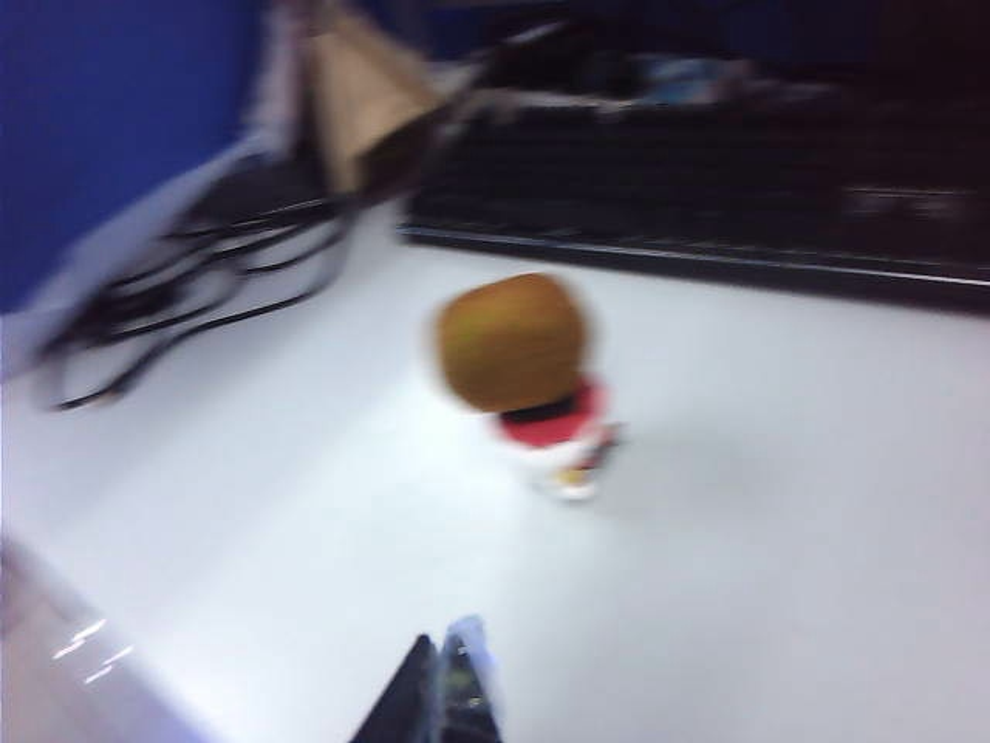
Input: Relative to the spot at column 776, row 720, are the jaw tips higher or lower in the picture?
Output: Higher
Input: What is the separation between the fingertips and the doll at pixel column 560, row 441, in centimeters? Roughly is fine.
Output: Approximately 21 centimeters
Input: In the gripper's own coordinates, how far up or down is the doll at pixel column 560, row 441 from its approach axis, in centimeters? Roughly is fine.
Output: Down: 10 centimeters
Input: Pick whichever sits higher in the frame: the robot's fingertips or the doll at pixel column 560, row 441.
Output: The doll at pixel column 560, row 441
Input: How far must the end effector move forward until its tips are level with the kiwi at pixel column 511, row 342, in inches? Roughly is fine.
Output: Approximately 7 inches
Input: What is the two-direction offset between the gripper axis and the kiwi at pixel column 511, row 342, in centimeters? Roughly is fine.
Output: Right: 1 centimeter; down: 5 centimeters
